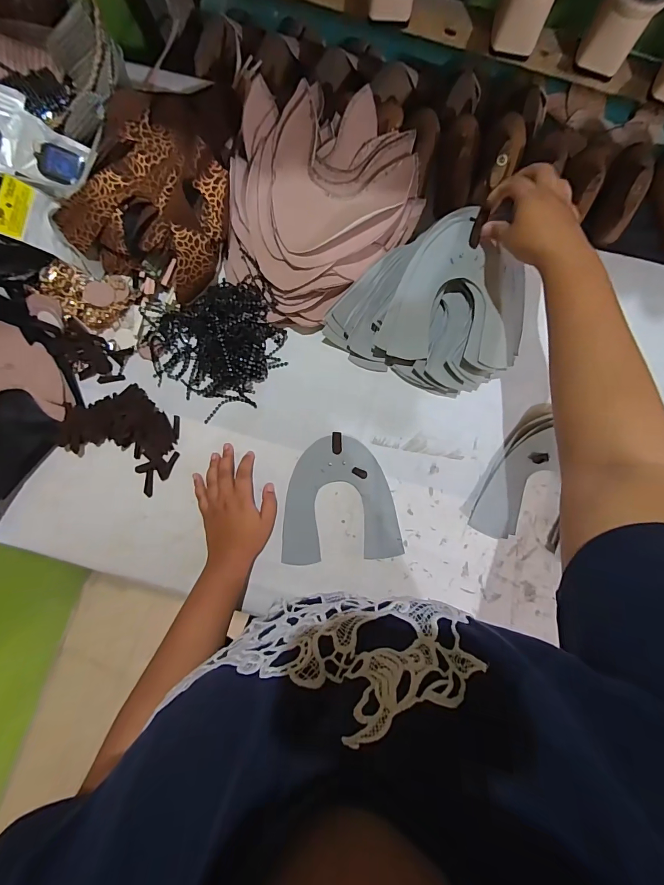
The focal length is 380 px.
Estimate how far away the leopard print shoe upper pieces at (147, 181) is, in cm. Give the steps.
Edge pixels: (183, 95), (183, 305)
Physical size: about 25.5 cm
Size in pixels = 305 - 95 = 210 px
Distance = focal length * physical size / size in pixels = 380 * 25.5 / 210 = 46.1 cm
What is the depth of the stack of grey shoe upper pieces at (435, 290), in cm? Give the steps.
Edge pixels: (362, 368), (506, 252)
Physical size: about 23.0 cm
Size in pixels = sqrt((506 - 362)^2 + (368 - 252)^2) = 185 px
Distance = focal length * physical size / size in pixels = 380 * 23.0 / 185 = 47.2 cm
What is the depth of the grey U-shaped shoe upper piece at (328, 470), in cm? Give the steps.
Edge pixels: (319, 438), (319, 562)
Physical size: about 16.1 cm
Size in pixels = 562 - 438 = 124 px
Distance = focal length * physical size / size in pixels = 380 * 16.1 / 124 = 49.3 cm
